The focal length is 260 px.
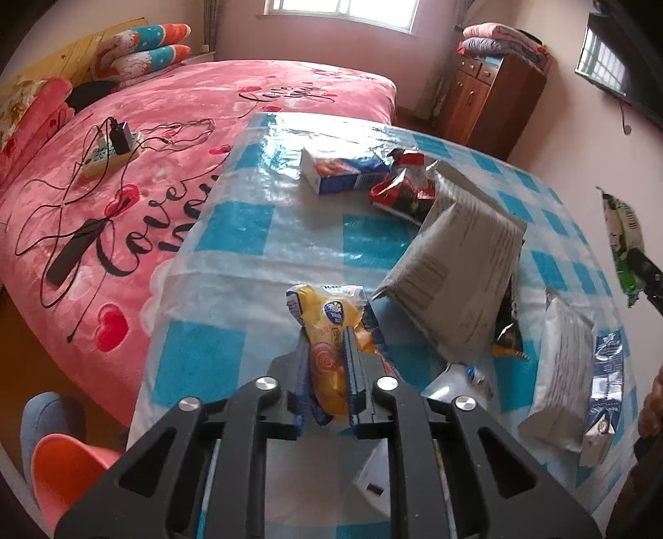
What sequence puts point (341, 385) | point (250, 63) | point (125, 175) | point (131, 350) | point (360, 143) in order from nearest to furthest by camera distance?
point (341, 385) < point (131, 350) < point (360, 143) < point (125, 175) < point (250, 63)

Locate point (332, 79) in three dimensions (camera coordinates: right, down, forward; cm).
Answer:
(1.8, -83.3, 87.9)

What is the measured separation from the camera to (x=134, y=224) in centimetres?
29.9

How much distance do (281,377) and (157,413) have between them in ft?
0.312

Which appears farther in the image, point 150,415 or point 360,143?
point 360,143

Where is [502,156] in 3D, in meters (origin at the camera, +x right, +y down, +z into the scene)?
(1.094, -0.718, 1.203)

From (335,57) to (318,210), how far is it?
2.503 metres

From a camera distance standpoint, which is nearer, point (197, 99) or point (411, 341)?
point (411, 341)

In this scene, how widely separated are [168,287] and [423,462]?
0.592ft

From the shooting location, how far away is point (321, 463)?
10.4cm

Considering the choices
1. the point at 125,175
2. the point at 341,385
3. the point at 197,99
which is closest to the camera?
the point at 341,385

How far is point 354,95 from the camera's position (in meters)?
0.716

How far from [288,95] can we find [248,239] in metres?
0.684

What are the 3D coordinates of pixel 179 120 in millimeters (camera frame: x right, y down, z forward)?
(-402, -407, 514)

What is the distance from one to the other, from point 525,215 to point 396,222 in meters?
0.232

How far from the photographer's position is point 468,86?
1203 millimetres

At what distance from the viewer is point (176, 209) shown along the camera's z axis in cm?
32.4

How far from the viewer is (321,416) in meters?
0.098

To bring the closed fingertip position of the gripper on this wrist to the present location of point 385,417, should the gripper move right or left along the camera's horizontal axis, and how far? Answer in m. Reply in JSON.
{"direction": "right", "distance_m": 0.018}

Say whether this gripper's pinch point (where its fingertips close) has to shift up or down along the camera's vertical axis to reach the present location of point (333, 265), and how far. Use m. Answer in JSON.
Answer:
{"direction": "up", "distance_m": 0.039}

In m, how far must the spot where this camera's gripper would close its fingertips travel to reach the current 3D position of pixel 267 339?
0.037

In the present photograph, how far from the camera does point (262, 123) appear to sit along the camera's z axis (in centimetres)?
30.5

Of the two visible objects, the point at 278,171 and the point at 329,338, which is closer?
the point at 329,338

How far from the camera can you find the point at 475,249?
15.1 centimetres

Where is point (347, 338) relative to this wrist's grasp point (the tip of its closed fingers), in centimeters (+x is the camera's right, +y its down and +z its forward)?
(0.9, -0.5, -2.2)

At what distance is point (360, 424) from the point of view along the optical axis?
0.209 ft
